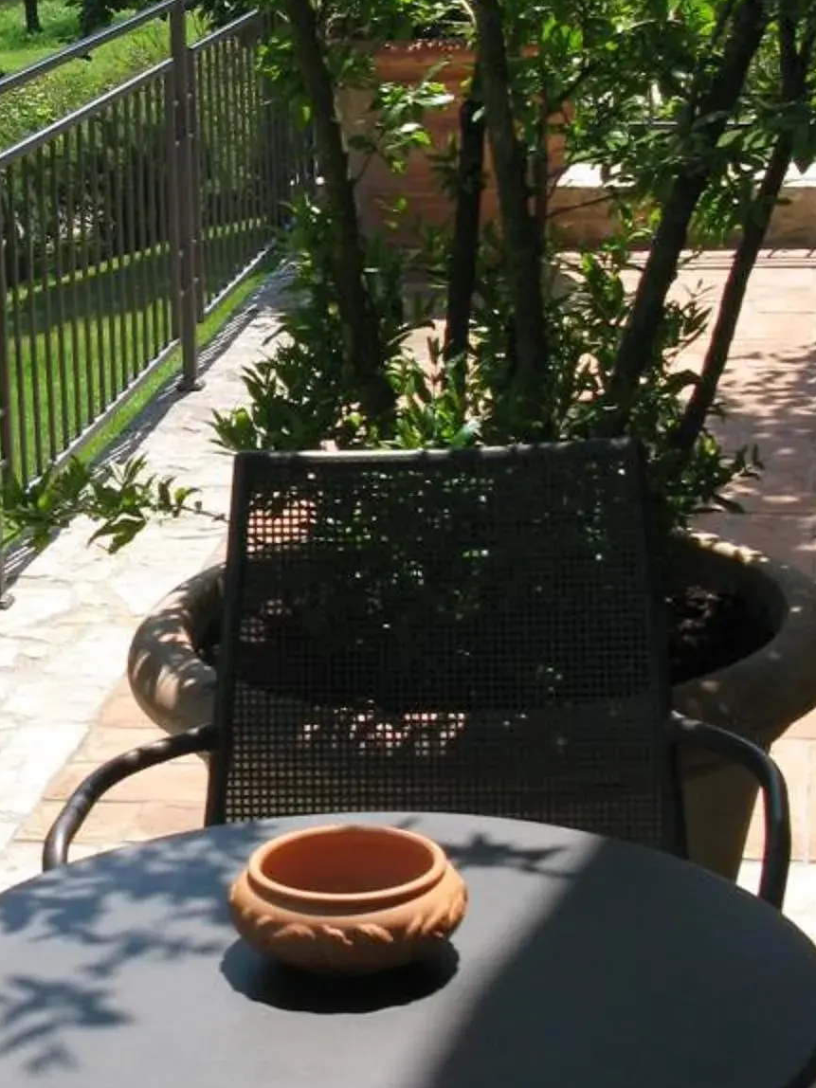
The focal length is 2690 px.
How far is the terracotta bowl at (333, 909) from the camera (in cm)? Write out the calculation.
Opposite edges: (228, 900), (467, 900)
Physical span: about 20.4 cm
Span in the image = 467 - 228 = 239 px
Distance from the camera = focal length * physical span / span in the image = 2690 * 20.4 / 239 = 229.6 cm
